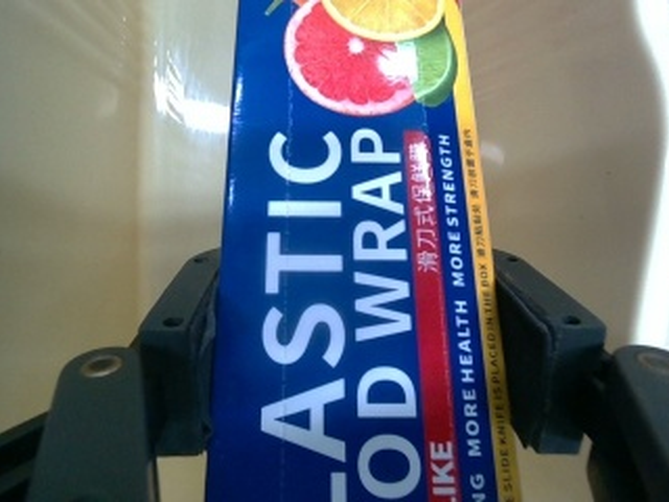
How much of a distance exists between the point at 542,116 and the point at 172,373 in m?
0.133

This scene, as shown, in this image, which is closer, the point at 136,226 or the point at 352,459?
the point at 352,459

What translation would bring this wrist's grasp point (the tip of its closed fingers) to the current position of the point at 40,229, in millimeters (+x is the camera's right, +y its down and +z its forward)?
(-88, -14, 13)

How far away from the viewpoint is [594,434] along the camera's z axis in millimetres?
73

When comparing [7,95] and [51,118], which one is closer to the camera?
[7,95]

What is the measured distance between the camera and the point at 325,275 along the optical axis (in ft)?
0.279

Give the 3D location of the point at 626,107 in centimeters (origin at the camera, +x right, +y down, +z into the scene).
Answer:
(7.2, -3.5, 11.6)

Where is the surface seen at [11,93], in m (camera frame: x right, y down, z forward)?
(-0.081, -0.040, 0.108)

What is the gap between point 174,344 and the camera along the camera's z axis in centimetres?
6.9

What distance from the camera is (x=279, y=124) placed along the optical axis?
0.092 metres

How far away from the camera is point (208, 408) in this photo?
77 mm

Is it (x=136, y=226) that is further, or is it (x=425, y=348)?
(x=136, y=226)

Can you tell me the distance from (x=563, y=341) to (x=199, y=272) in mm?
64

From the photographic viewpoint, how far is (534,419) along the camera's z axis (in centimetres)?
7.8

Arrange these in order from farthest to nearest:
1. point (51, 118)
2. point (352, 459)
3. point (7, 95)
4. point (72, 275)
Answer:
point (72, 275) → point (51, 118) → point (7, 95) → point (352, 459)

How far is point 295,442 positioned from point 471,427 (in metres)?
0.031

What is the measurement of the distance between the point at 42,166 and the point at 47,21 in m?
0.041

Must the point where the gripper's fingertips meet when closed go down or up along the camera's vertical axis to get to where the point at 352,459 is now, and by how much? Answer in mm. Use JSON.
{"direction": "down", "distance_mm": 28}

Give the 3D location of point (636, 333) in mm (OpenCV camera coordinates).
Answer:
(71, 20, 111)

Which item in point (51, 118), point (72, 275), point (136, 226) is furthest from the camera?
point (136, 226)

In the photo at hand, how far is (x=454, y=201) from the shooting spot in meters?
0.091

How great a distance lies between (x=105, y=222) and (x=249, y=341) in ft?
0.427

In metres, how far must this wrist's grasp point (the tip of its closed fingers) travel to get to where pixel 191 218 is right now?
0.143

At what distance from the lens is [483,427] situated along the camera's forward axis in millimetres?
82

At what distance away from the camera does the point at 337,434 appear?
0.257 feet

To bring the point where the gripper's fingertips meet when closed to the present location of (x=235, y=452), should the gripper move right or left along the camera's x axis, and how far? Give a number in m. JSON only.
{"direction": "left", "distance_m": 0.020}

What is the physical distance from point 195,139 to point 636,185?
187 millimetres
